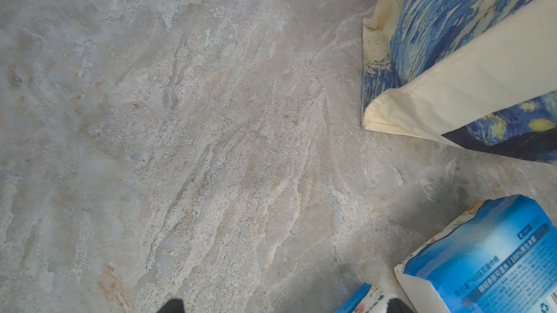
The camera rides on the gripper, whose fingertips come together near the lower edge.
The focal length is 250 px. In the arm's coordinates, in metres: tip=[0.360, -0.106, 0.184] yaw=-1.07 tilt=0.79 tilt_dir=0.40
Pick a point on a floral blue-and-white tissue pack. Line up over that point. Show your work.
Floral blue-and-white tissue pack: at (496, 281)
Where the gripper would land: (269, 274)
Gap right in the image: about 0.186 m
Gap up in the image: about -0.004 m
Image right, in the arm's axes = (cos(yaw), sin(yaw)) = (cos(-1.07), sin(-1.07)) = (0.480, -0.877)
Image up, in the arm's axes = (-sin(yaw), cos(yaw)) = (0.877, 0.480)
Move = gap right * image right + gap up * image up = 0.186 * (0.480, -0.877) + (-0.004) * (0.877, 0.480) = (0.086, -0.165) m
New position = tip + move = (0.360, -0.106) + (0.086, -0.165) = (0.446, -0.271) m
Length of the move = sqrt(0.086^2 + (-0.165)^2) = 0.186 m
Already lined up (within 0.02 m)? 0.186 >= 0.02, so no
